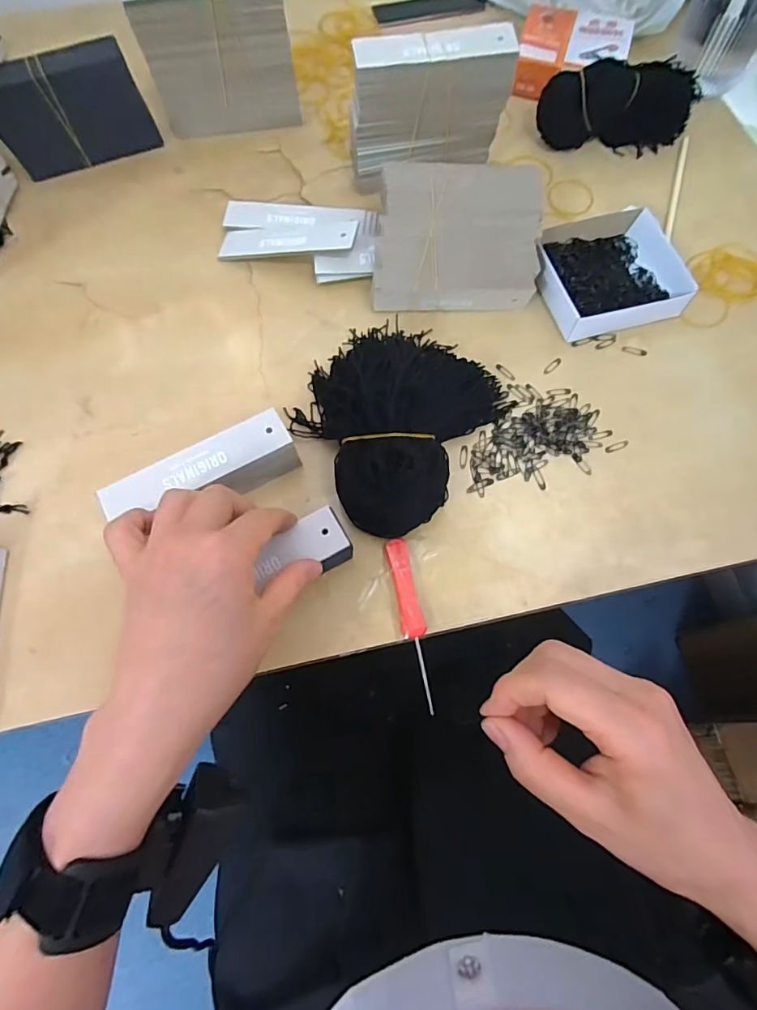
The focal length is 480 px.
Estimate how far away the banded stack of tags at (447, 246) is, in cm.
39.6
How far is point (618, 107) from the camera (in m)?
0.45
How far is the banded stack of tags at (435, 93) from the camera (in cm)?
41.8
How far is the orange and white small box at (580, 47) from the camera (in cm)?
51.4
